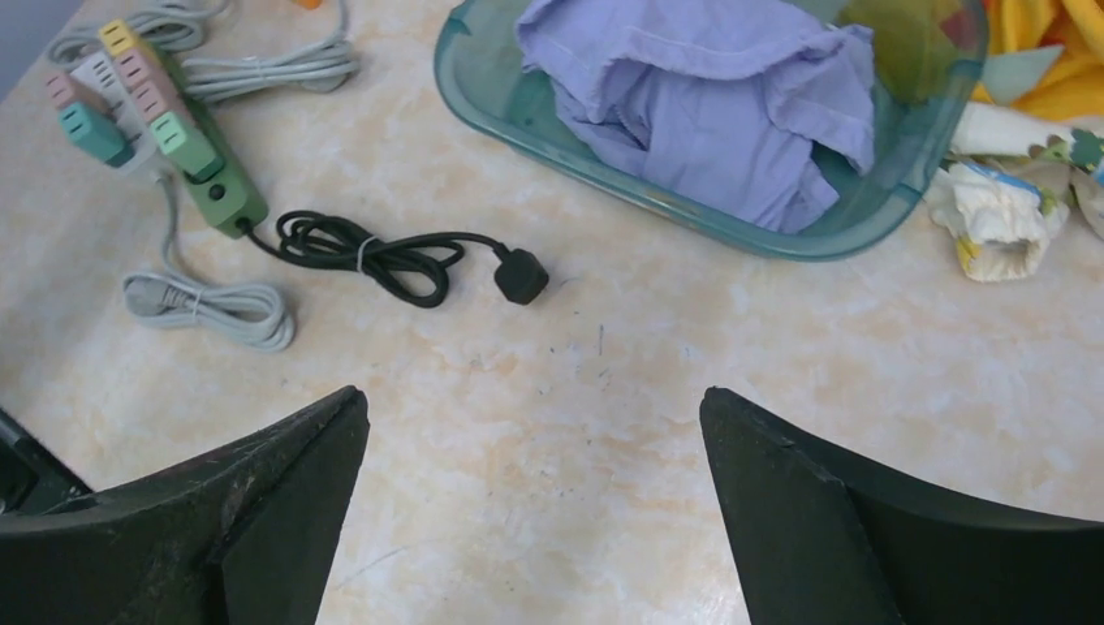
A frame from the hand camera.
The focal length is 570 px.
Prompt: Suppose this photo were printed on window glass so it reads correctly from indoors. Seen from outdoors, is the black plug at pixel (518, 274) to the right or left of the teal plug at pixel (94, 133)?
(1) right
(2) left
Response: (2) left

Prompt: If fog creeps into the image from the top edge, which of the black plug at pixel (518, 274) or the teal plug at pixel (94, 133) is swallowed first?
(1) the teal plug
(2) the black plug
Response: (1) the teal plug

Prompt: If you flipped this picture across its horizontal axis, on which side of the black plug at pixel (518, 274) would the teal plug at pixel (94, 133) be: right or left?
(1) left
(2) right
Response: (1) left

